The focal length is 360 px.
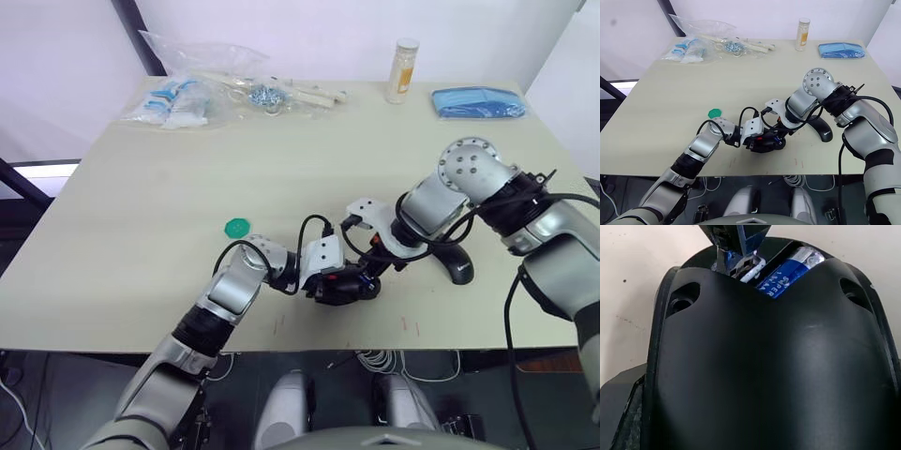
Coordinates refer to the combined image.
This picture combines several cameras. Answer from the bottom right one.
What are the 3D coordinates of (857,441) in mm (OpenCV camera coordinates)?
(21, 21, 71)

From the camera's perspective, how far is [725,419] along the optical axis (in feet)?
0.23

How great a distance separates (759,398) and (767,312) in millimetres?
20

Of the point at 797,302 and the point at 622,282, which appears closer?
the point at 797,302

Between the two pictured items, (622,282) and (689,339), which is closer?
(689,339)

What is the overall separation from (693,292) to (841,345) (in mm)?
38

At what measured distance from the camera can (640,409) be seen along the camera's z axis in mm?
74

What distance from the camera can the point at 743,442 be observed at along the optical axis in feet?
0.23

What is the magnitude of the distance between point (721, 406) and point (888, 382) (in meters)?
0.04

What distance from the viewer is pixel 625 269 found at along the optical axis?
12.0cm

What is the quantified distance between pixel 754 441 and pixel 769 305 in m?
0.03

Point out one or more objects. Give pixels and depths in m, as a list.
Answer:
- blue battery (786, 272): 0.091 m

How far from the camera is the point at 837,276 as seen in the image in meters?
0.10

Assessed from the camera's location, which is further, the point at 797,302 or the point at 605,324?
the point at 605,324

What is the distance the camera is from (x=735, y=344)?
0.256ft

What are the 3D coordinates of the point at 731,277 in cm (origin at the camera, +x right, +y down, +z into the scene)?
(-0.5, -1.5, 8.8)

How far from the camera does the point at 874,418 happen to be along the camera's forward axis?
2.91 inches

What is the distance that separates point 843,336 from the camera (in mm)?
81
